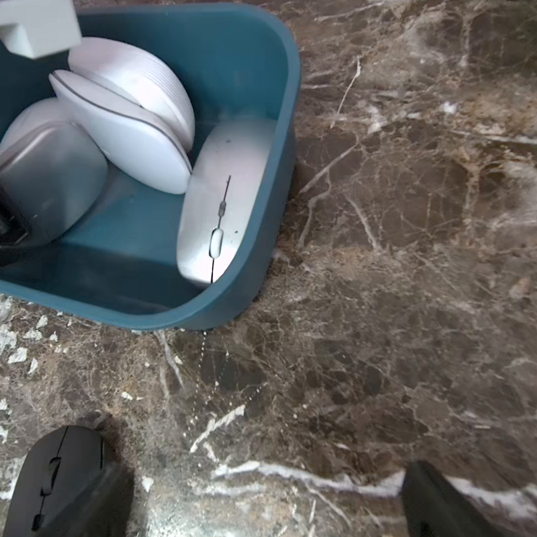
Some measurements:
The silver mouse at (55, 182): still ahead of the fingertips after they advance 30 centimetres in the direction they face? Yes or no? No.
Side offset from my fingertips to the black mouse at (55, 479)? 10.9 centimetres to the left.
What's the approach distance from the fingertips to the black mouse at (55, 479)? 5.3 centimetres.
left or right for the silver mouse at (55, 182) Left.
How far to go forward till I'm level with the storage box at (252, 64)? 16.8 centimetres.
Which way should you move, and how far in each direction, so you point directly at the storage box at (252, 64)? 0.7 centimetres to the left, then 11.1 centimetres up.
